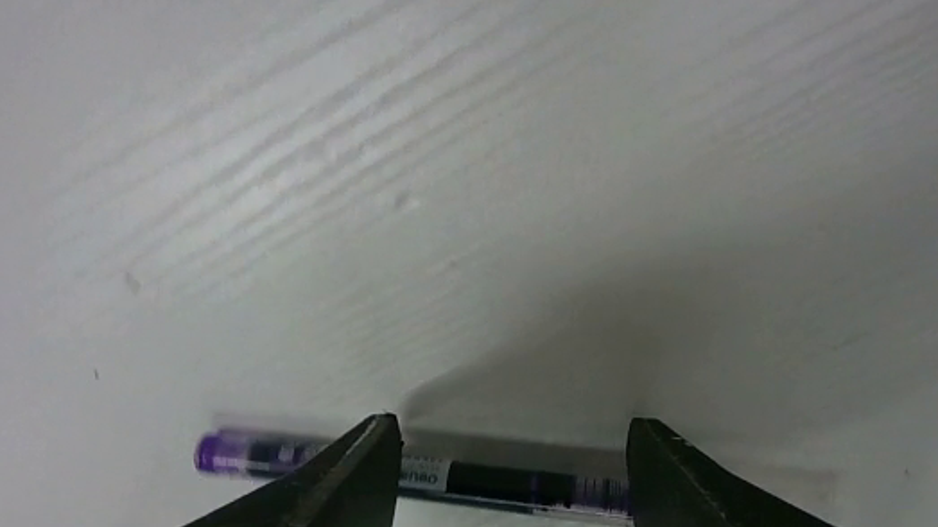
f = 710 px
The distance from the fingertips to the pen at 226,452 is 6.7 cm.
